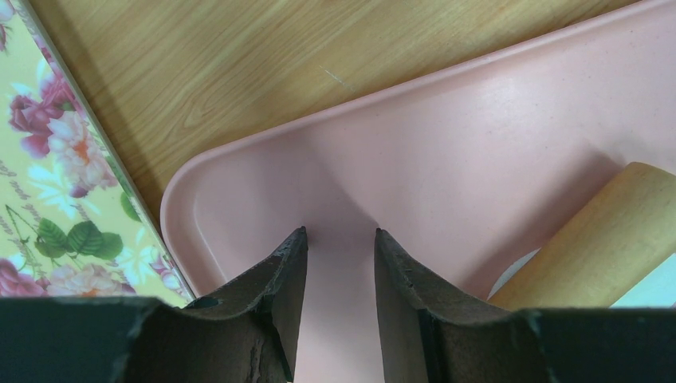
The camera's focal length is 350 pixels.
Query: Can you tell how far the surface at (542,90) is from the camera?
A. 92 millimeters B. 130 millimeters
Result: B
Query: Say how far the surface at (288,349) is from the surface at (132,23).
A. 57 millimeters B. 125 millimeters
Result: B
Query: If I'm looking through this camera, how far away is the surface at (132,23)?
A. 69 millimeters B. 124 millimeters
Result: B
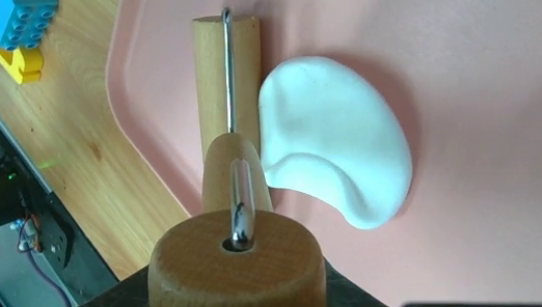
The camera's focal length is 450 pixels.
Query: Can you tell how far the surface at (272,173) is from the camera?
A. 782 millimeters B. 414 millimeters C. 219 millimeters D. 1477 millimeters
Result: C
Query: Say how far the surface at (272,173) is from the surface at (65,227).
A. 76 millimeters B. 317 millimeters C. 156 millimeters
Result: B
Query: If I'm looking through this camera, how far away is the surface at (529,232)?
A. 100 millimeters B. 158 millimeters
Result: B
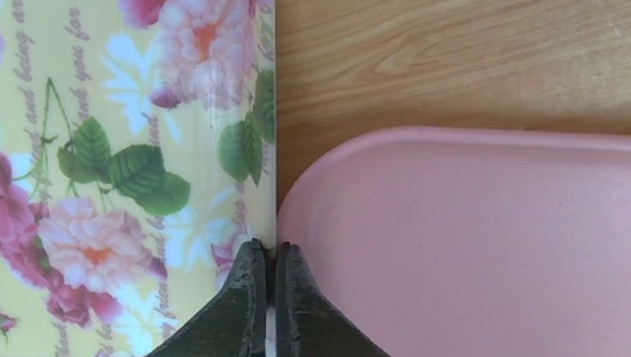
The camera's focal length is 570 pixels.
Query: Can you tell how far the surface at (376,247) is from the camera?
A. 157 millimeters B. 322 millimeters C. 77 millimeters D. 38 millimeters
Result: A
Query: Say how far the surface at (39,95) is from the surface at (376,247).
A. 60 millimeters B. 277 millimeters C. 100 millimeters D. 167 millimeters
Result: C
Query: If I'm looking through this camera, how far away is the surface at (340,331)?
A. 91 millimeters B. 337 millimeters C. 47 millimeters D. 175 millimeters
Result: A
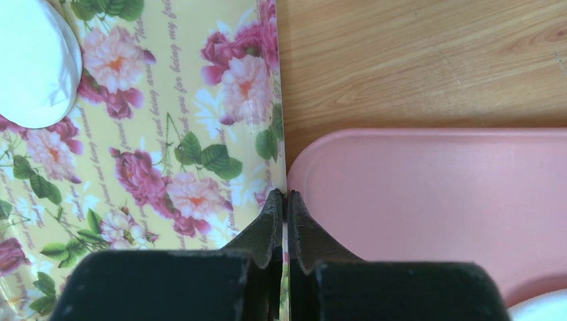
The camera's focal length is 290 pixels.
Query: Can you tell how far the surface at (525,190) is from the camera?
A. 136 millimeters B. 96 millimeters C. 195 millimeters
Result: A
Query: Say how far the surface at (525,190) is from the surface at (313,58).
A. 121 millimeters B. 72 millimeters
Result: A
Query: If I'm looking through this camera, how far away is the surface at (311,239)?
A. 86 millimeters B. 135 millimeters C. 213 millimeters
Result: A
